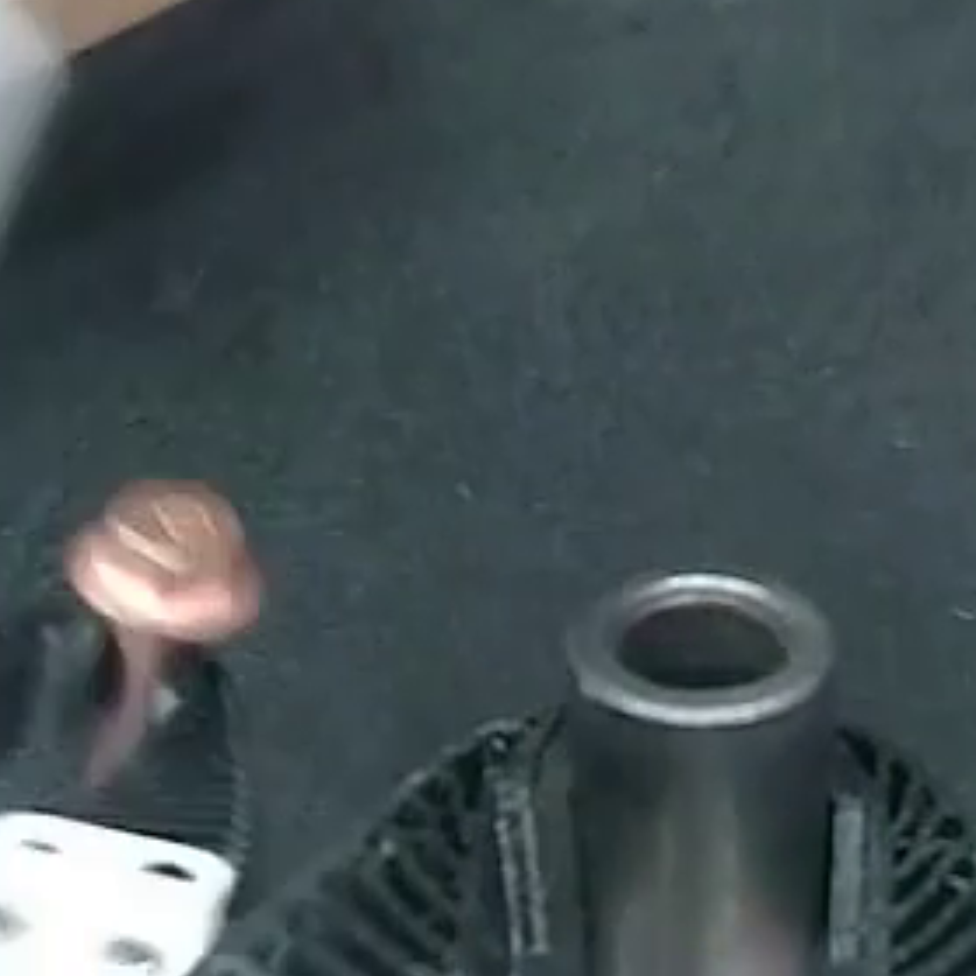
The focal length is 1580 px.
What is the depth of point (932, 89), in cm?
20.1
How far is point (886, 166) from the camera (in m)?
0.204
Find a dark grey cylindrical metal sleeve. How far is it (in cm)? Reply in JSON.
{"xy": [701, 718], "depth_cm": 10.8}
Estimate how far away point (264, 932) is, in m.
0.101
